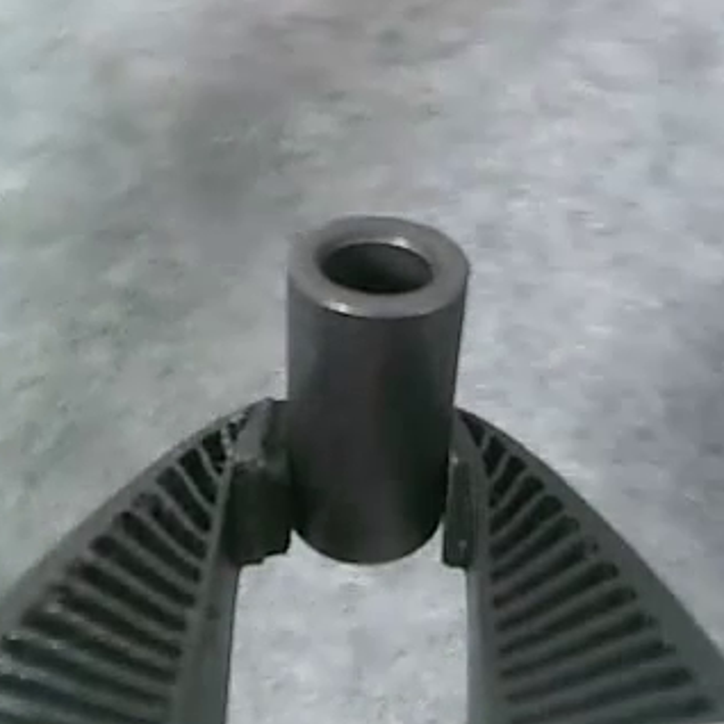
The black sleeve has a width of 1.9 centimetres.
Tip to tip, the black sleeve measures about 4.2 centimetres.
